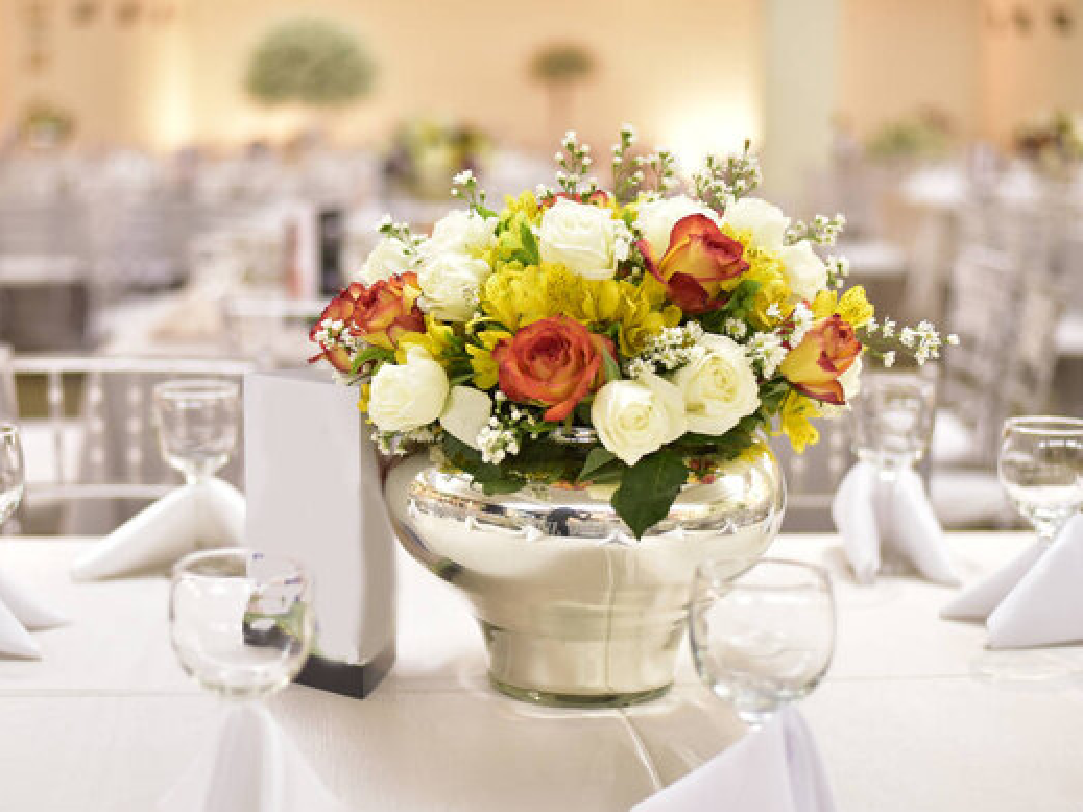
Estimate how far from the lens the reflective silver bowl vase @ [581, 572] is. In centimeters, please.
144.5 cm
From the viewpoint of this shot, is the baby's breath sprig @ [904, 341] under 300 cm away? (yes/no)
yes
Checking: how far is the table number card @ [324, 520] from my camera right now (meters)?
1.522 m
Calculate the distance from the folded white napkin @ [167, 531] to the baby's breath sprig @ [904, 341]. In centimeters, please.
61.7 cm
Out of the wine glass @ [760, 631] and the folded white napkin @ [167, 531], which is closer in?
the wine glass
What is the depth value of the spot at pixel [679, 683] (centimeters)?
154.8 cm
